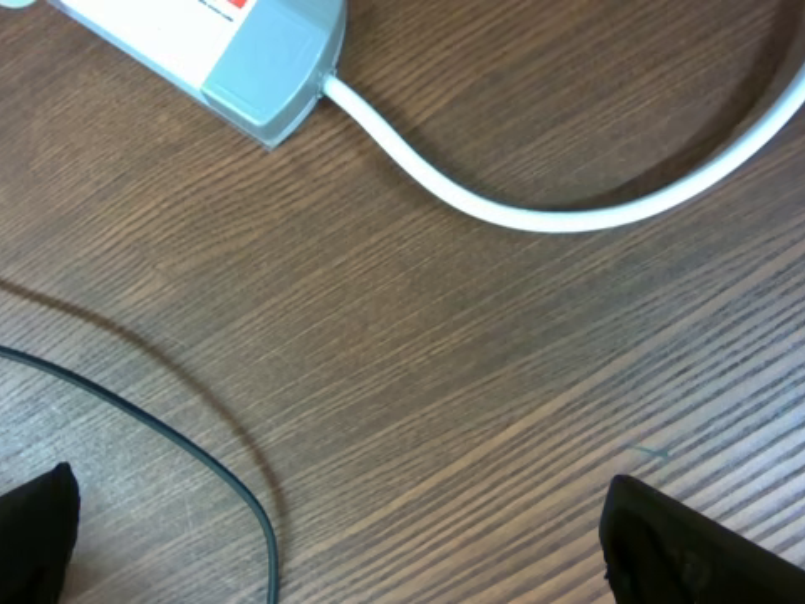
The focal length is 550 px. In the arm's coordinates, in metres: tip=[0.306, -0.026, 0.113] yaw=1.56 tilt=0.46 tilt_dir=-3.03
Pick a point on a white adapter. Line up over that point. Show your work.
White adapter: pixel (242, 51)
Where the gripper would land: (359, 396)
Gap right in the picture ~ -0.042 m
Gap up in the picture ~ 0.129 m
Picture right, in the arm's axes = (cos(yaw), sin(yaw)) = (cos(1.56), sin(1.56)) = (0.011, 1.000)
Picture up, in the arm's axes = (-sin(yaw), cos(yaw)) = (-1.000, 0.011)
Move = gap right * picture right + gap up * picture up = -0.042 * (0.011, 1.000) + 0.129 * (-1.000, 0.011) = (-0.129, -0.041) m
Target = tip + move = (0.306, -0.026) + (-0.129, -0.041) = (0.177, -0.067) m
Length of the move = sqrt((-0.129)**2 + (-0.041)**2) = 0.135 m
Lined up already (within 0.02 m)? 0.135 >= 0.02, so no
